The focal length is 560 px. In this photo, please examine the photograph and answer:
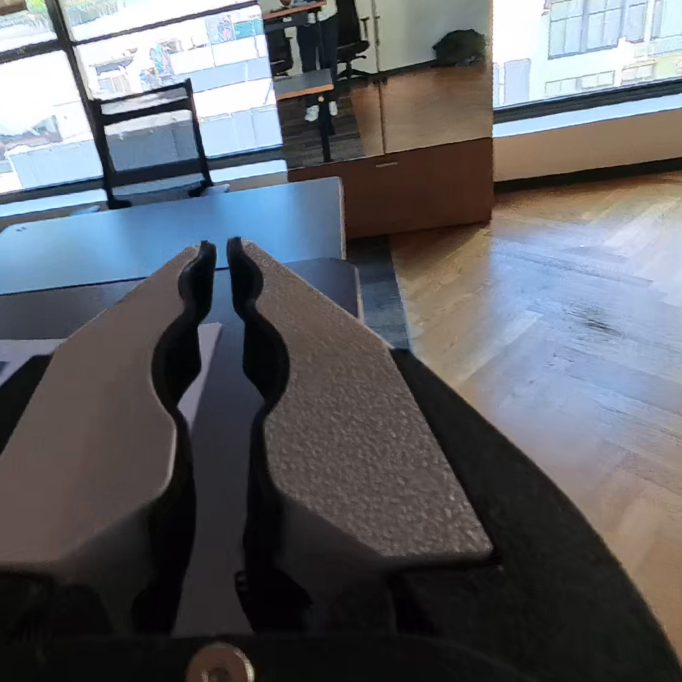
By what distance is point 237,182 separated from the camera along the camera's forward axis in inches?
119.27

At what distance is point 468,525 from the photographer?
2.92 inches

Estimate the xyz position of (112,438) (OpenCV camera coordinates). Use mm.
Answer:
(-33, 14, 76)

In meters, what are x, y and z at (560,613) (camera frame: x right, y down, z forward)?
(0.022, 0.028, 0.068)

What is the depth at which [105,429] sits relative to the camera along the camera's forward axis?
77 mm

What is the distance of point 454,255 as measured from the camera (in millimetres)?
2667

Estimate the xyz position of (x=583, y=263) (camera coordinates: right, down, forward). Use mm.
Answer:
(929, -332, 2473)

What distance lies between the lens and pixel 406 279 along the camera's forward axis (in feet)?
8.29

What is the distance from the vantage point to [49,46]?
2.85 m

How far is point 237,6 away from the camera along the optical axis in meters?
2.85

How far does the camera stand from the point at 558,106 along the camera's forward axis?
127.53 inches

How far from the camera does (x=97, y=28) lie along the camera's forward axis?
2.84m
